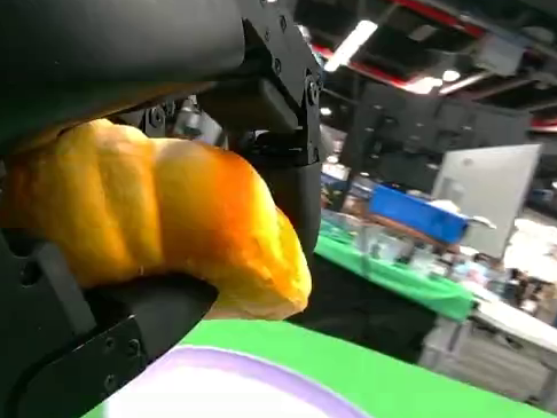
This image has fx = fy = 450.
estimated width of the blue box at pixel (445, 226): 74 mm.
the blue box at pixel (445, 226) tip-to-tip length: 238 mm.
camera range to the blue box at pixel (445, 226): 1142 mm.
